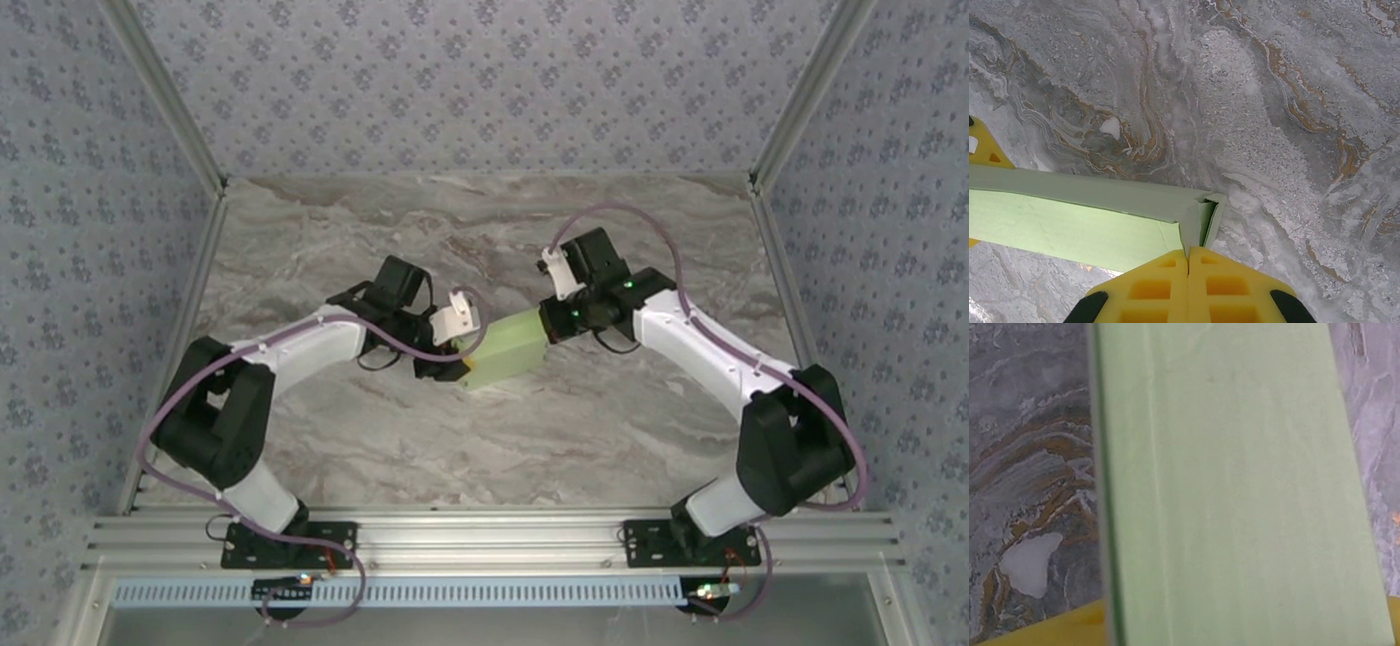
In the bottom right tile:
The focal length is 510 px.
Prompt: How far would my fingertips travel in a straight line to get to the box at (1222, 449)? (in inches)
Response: about 1.5 inches

